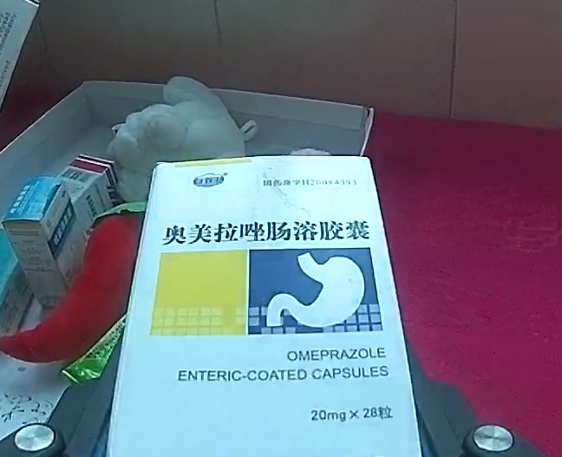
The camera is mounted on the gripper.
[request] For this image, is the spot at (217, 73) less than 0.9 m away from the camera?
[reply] Yes.
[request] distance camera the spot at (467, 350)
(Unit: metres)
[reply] 0.262 m.
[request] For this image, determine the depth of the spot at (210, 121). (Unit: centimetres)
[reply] 35.7 cm.
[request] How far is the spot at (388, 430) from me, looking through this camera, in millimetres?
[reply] 81 mm.
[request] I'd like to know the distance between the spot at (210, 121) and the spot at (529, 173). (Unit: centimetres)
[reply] 23.4 cm.
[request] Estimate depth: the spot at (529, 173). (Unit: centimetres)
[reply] 36.3 cm.
